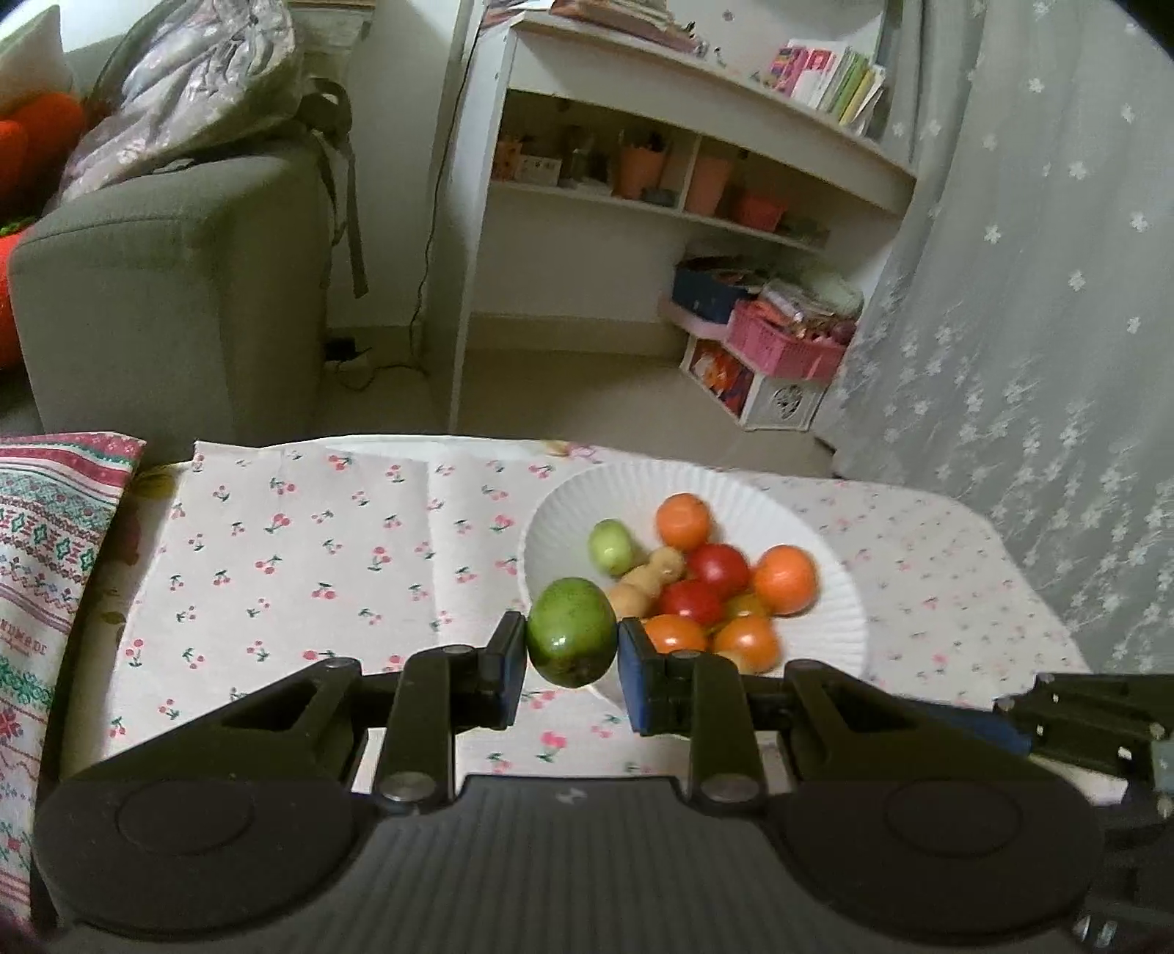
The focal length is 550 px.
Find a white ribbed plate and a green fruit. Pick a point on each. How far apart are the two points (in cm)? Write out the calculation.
White ribbed plate: pixel (625, 492), depth ~ 35.8 cm
Green fruit: pixel (572, 643), depth ~ 13.7 cm
Difference across the image ~ 5.6 cm
Depth difference = 35.8 - 13.7 = 22.1 cm
Total distance = sqrt(difference across the image**2 + depth difference**2) = sqrt(5.6**2 + 22.1**2) = 22.8 cm
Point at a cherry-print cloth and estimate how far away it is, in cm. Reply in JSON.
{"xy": [376, 551], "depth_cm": 32.0}
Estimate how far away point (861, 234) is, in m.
1.08
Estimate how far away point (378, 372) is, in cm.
112.8
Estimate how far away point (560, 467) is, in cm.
41.6
